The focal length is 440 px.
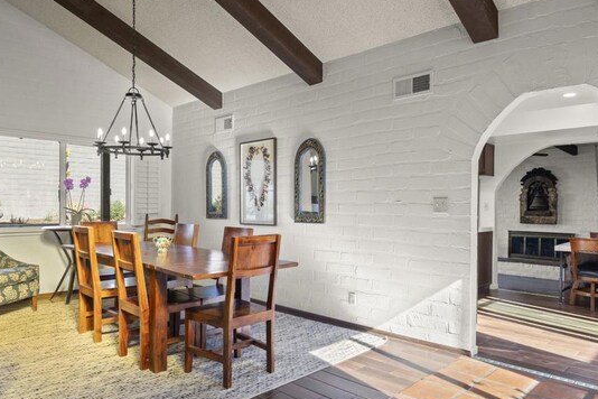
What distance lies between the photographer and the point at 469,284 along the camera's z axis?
3373 mm

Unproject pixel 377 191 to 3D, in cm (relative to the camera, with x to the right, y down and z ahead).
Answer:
(72, -8, 398)

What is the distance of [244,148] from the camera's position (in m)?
5.42

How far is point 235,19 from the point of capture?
4138 mm

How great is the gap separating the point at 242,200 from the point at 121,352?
8.16ft

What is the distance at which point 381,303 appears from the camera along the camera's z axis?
155 inches

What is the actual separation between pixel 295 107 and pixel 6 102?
3447mm

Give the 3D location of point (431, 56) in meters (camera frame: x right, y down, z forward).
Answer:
(1.10, -1.18, 3.61)

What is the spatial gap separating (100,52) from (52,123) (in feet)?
3.61

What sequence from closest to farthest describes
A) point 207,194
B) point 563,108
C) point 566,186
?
point 563,108
point 207,194
point 566,186

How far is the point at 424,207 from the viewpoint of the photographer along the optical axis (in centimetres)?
363

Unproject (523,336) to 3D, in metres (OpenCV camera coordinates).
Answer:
(2.03, 1.24, 3.89)

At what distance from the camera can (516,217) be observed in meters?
8.85

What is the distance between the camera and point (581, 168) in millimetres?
8130

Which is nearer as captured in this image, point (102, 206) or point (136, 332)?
point (136, 332)

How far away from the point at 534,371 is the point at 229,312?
219cm

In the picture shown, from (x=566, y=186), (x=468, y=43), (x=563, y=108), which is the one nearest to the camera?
(x=468, y=43)

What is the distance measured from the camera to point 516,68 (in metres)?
3.14

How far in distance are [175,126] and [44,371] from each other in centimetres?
417

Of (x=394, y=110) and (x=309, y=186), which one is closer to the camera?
(x=394, y=110)

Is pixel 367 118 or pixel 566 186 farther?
pixel 566 186

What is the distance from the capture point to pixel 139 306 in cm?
320

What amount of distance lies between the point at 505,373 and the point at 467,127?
1819 millimetres
